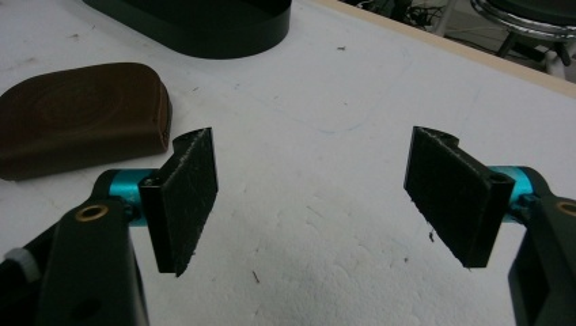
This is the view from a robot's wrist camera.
1. What's the as-the-crow-flies distance from the pouch at (82, 116) to the spot at (363, 203)? No need to be exact. Tell me briefly.
Approximately 194mm.
2. What's the straight distance from the spot at (569, 97) over to the spot at (266, 228)? No need to be exact. Answer in a sentence.
I'd say 324mm.
3. Not the pixel distance, the real one: how far is the spot at (143, 146) from the spot at (38, 150)? No need to be exact. Tell me briefly.
58mm
4. Along the viewing direction, how far away is the pouch at (82, 116)? No need to be exact. Tell me briefly.
Roughly 193mm.
5. Please tell me whether the spot at (569, 97) or the spot at (439, 290) is farther from the camera. Answer in a sentence.
It would be the spot at (569, 97).
6. Can you tell if the spot at (38, 150) is more than 430mm away from the camera? Return a boolean.
False
